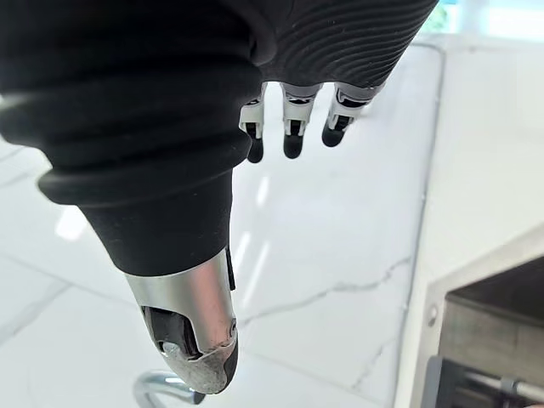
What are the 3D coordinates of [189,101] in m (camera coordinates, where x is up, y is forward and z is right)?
(0.022, 0.052, -0.015)

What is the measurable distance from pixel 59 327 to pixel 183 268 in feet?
2.41

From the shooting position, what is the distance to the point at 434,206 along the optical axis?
442mm

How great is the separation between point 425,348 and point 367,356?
0.17 meters

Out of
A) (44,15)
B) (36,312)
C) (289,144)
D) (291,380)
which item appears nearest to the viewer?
(44,15)

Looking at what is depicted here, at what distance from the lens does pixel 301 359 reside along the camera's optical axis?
460 millimetres

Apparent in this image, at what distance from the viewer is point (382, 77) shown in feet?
0.30

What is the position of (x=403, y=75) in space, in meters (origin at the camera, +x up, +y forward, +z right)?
(0.355, 0.668, 0.357)

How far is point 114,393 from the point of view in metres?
0.50

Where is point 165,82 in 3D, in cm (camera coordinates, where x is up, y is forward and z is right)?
(2.4, 4.8, -1.9)

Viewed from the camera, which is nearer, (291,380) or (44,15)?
(44,15)

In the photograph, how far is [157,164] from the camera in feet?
0.18

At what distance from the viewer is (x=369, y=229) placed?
0.53 meters

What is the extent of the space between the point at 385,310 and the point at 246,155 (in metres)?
0.49

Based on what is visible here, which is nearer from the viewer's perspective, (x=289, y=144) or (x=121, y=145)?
(x=121, y=145)

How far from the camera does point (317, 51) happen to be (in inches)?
2.97

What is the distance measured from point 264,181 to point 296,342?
0.35 meters

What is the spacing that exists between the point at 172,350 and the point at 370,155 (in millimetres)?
608

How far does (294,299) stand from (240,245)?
0.16 m

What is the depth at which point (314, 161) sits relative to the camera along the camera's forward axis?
2.040 ft

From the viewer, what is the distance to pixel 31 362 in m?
0.57

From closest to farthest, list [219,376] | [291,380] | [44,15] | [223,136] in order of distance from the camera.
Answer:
[44,15] < [223,136] < [219,376] < [291,380]

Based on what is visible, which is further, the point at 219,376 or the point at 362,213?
the point at 362,213
